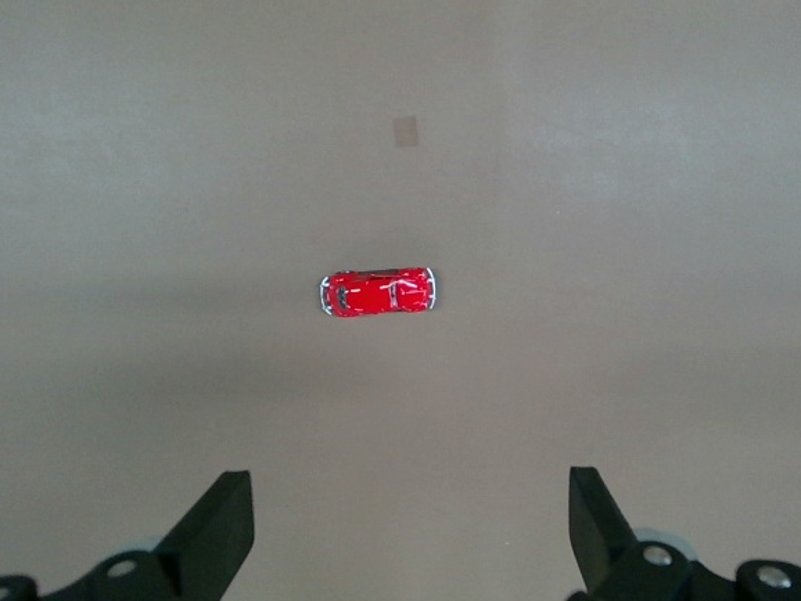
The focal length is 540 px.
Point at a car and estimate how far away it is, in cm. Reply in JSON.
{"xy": [398, 290], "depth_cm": 53.8}
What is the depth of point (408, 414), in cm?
58.6
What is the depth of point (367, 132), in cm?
53.7
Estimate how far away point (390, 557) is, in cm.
61.0
